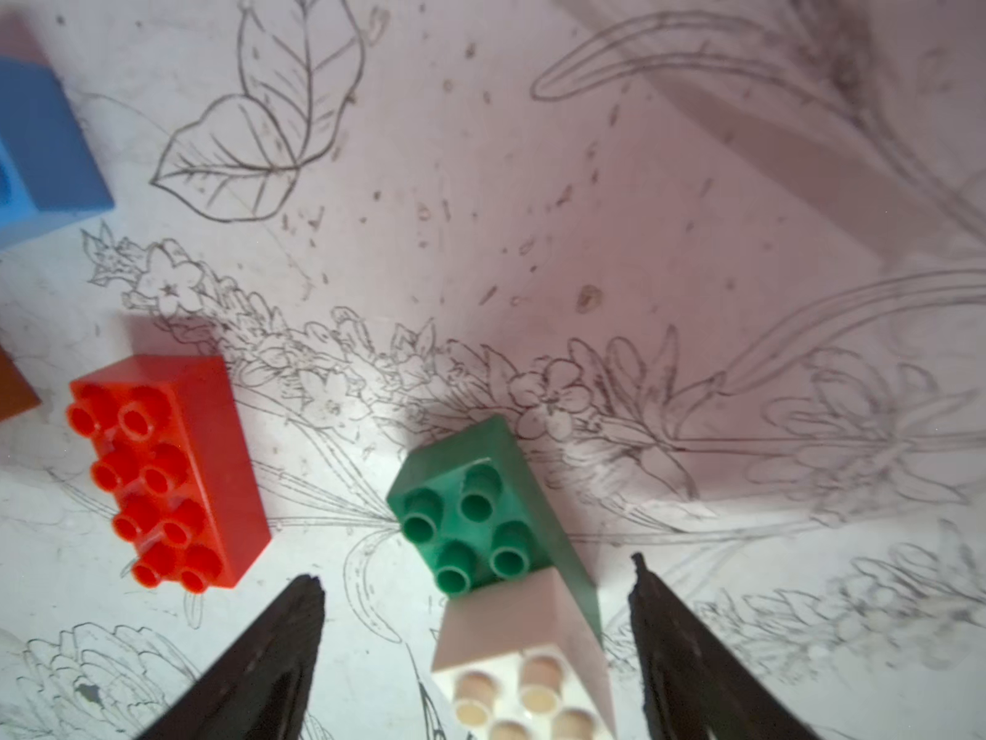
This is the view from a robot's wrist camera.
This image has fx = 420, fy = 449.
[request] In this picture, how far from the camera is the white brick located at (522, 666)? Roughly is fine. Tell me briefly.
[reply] It's about 0.09 m away.
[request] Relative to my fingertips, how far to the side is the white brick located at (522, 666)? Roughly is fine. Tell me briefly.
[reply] Estimate: 0.01 m right.
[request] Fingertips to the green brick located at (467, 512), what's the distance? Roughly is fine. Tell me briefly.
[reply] 0.02 m in a straight line.
